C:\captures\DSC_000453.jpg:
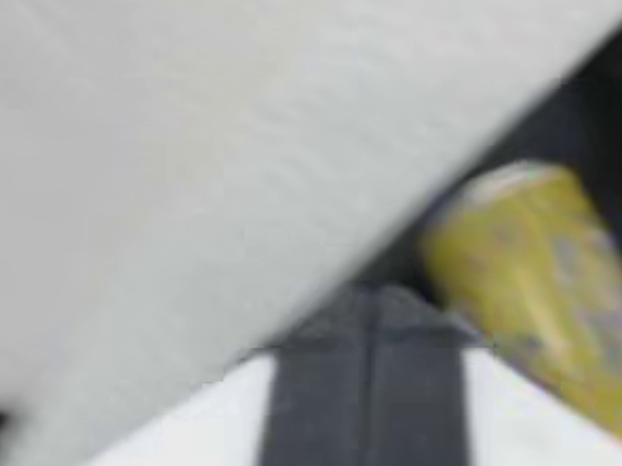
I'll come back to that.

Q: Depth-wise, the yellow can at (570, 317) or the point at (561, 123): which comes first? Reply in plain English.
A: Going with the yellow can at (570, 317).
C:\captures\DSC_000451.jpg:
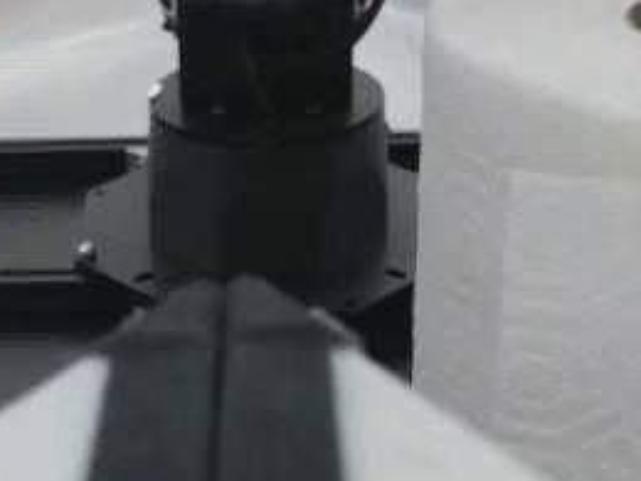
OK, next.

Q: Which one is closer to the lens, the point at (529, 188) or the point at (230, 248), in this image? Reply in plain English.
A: Should be the point at (529, 188).
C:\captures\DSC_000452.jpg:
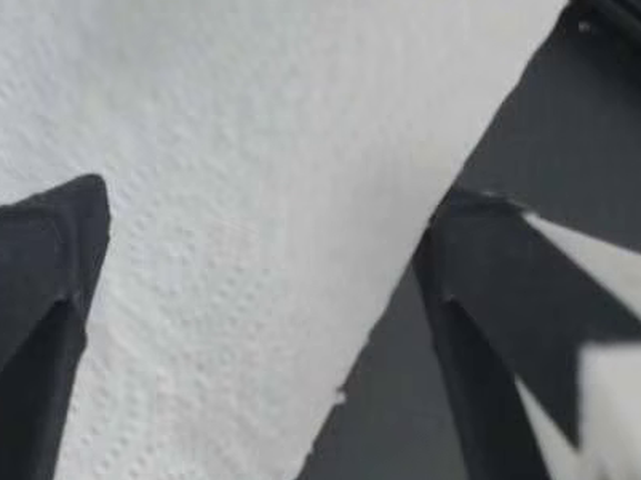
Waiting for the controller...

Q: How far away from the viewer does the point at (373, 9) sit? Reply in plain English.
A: About 22.2 cm.
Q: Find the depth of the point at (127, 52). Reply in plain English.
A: Maybe 20.4 cm.
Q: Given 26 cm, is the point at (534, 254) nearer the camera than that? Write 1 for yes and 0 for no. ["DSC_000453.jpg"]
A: 0
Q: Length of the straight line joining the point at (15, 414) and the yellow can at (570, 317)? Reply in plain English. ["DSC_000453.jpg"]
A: Just about 19.6 cm.
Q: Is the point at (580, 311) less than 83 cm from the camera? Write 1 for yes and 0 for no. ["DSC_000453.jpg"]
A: 1
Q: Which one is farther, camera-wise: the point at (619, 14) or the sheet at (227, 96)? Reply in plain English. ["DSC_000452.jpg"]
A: The more distant is the point at (619, 14).
